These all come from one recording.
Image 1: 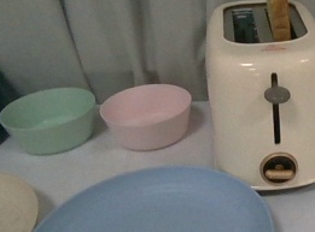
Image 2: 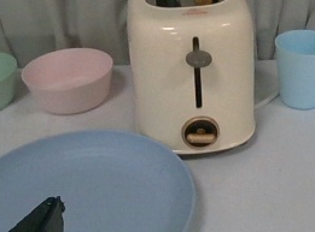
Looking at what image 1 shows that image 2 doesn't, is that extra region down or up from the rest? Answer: up
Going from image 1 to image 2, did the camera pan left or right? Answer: right
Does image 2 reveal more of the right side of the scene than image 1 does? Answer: yes
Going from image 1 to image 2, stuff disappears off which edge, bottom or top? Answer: top
